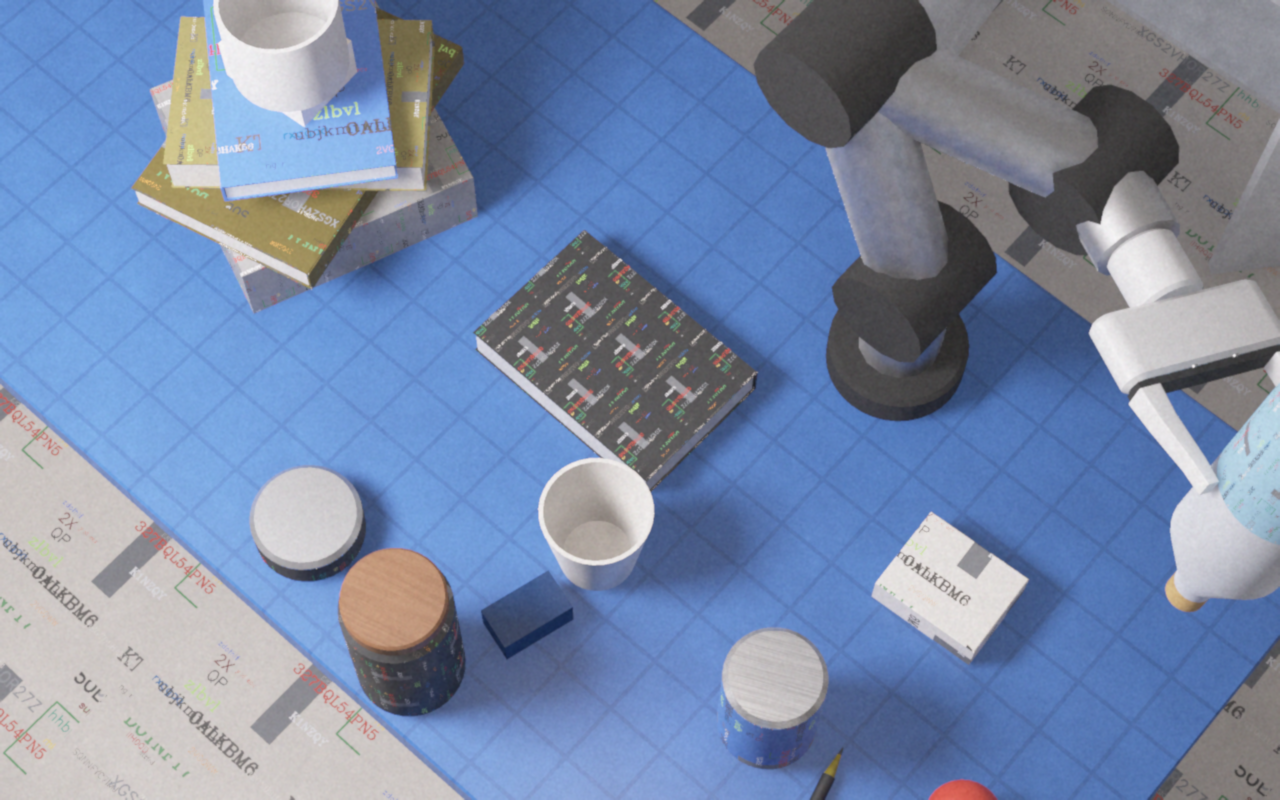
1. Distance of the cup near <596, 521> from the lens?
1.73 m.
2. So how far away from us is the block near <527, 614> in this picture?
1.67 m.
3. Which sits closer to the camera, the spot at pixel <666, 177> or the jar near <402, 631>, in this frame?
The jar near <402, 631>.
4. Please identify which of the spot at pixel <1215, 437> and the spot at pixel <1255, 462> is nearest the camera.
The spot at pixel <1255, 462>.
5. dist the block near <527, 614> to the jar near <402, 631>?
0.15 m.
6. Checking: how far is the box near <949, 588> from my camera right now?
1.68 m.
